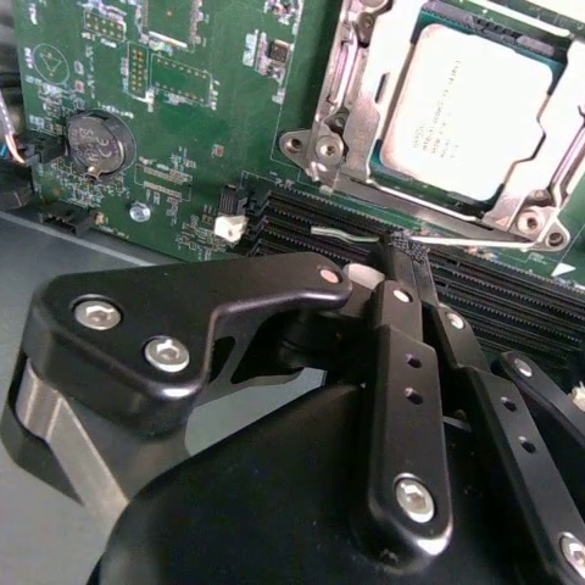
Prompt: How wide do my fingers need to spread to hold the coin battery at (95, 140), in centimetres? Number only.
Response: 2.3

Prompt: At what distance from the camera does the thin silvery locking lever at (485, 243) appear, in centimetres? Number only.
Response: 16.7

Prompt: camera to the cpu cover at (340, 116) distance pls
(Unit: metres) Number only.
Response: 0.148

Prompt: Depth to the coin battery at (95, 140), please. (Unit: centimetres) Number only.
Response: 16.5

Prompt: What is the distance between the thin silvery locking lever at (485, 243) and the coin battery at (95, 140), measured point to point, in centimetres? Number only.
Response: 13.9

